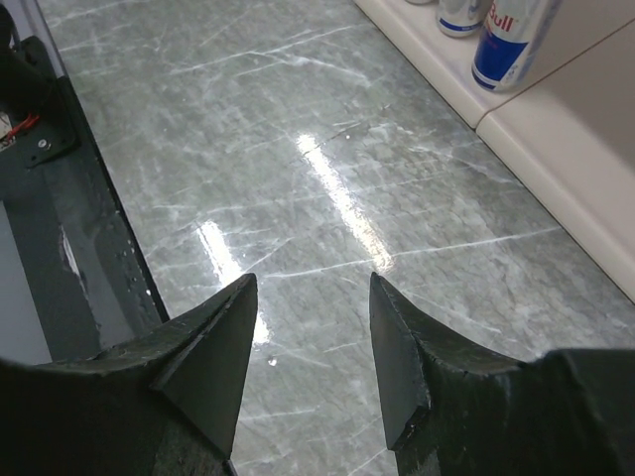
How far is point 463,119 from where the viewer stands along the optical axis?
1.345ft

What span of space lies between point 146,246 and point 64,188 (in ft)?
0.435

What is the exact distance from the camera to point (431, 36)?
42.0 centimetres

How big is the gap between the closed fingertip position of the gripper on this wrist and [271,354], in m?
0.241

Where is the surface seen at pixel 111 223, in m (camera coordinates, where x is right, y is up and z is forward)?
(-0.236, 0.014, 0.430)

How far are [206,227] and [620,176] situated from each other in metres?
0.402

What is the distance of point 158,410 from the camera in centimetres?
6.5

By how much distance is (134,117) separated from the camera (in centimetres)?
47.3

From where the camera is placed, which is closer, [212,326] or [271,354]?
[212,326]

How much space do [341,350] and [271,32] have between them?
390 millimetres

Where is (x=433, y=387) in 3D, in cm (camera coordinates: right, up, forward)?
(1.6, -2.2, 5.8)

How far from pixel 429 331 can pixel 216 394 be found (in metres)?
0.054

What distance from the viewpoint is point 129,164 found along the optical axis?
1.487ft

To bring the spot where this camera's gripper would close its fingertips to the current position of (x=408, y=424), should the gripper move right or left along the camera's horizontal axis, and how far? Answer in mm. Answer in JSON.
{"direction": "right", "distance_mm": 22}

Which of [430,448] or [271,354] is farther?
[271,354]

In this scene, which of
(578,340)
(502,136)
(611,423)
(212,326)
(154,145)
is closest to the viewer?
(611,423)

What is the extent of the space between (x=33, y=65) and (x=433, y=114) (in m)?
0.516

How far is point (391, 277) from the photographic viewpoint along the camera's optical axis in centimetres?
37.4

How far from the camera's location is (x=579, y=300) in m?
0.346

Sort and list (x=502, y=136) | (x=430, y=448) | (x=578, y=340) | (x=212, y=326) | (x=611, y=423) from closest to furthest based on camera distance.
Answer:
1. (x=611, y=423)
2. (x=430, y=448)
3. (x=212, y=326)
4. (x=578, y=340)
5. (x=502, y=136)

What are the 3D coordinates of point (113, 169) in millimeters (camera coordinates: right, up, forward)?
(-248, 78, 454)

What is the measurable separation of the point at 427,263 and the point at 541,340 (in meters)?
0.119

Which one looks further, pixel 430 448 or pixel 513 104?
pixel 513 104

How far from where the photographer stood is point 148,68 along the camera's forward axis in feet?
1.618

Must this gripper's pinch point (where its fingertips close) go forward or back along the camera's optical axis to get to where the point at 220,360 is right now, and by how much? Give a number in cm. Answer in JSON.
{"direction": "back", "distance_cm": 4.9}

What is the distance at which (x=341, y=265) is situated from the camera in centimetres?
38.4

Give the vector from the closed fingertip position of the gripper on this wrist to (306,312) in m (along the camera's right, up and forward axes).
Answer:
(-0.013, -0.055, 0.226)
